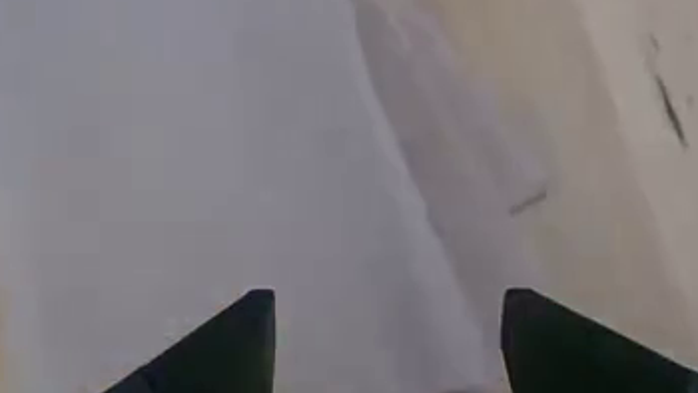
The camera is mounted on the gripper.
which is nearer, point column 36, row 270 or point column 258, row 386 point column 258, row 386
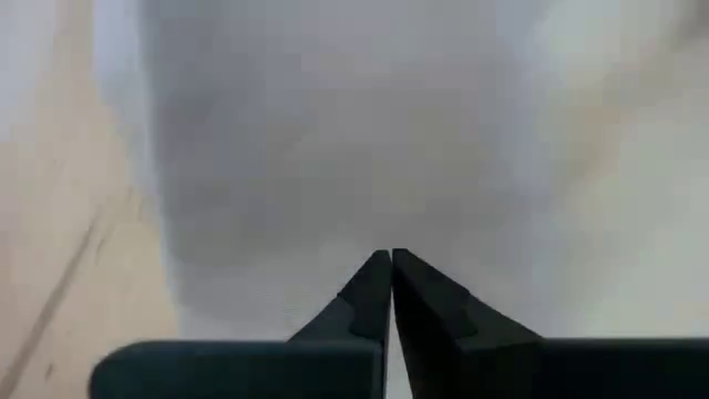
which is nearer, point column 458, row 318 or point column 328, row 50 point column 458, row 318
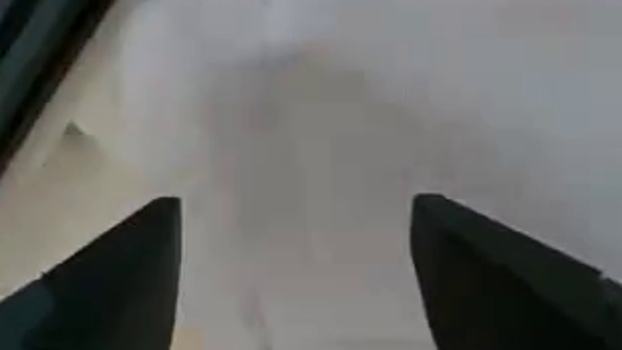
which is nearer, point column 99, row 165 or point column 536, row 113 point column 536, row 113
